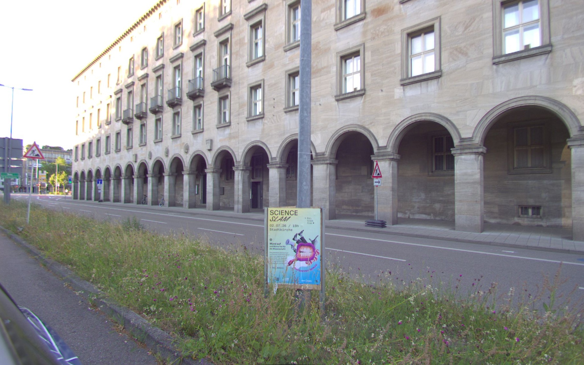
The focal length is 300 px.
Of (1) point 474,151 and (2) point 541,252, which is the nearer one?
(2) point 541,252

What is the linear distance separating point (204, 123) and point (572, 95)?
877 inches

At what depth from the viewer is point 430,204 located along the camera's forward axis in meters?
16.4

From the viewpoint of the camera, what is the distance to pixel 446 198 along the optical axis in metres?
16.0

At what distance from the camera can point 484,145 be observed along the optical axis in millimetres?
11984

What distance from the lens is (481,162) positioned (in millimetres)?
12053

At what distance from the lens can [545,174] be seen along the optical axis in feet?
43.8

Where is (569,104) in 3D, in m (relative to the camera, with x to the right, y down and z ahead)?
(9.58, -2.55, 10.30)

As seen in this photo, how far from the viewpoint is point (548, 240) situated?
10.3 meters

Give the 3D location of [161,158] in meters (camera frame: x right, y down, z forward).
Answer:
(-12.52, -2.24, 30.09)

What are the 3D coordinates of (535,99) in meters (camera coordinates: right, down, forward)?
(8.93, -2.85, 10.92)

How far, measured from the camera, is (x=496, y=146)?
14509 mm

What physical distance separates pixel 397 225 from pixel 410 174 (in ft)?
13.0

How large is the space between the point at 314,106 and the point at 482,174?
11.2 meters

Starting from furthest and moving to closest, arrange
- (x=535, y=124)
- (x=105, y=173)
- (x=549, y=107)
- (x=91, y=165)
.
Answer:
(x=91, y=165)
(x=105, y=173)
(x=535, y=124)
(x=549, y=107)

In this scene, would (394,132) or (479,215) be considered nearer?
(479,215)

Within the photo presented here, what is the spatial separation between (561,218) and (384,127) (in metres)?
8.29

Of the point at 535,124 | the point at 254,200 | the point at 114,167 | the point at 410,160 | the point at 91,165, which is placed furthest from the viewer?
the point at 91,165

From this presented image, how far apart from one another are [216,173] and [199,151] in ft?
9.26

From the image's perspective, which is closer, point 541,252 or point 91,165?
point 541,252

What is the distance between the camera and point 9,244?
8171 mm

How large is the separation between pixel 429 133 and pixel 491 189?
407 cm

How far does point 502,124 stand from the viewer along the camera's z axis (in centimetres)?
1444
